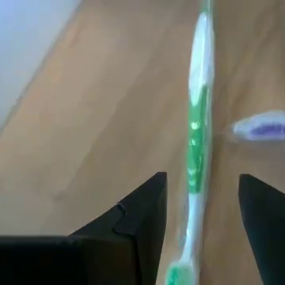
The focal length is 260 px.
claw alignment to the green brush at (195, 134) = 0.1 cm left, 1.1 cm up
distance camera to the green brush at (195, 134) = 14.3 cm
